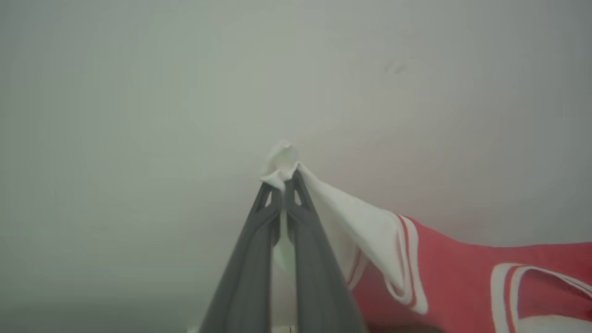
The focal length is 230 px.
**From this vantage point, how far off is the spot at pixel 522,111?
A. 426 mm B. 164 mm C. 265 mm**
C

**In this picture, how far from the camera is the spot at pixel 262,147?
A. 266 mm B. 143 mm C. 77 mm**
A

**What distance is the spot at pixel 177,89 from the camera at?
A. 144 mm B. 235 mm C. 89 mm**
B

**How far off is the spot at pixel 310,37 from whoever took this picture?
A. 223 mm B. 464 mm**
A

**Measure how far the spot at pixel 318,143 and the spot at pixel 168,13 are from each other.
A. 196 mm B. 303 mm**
A

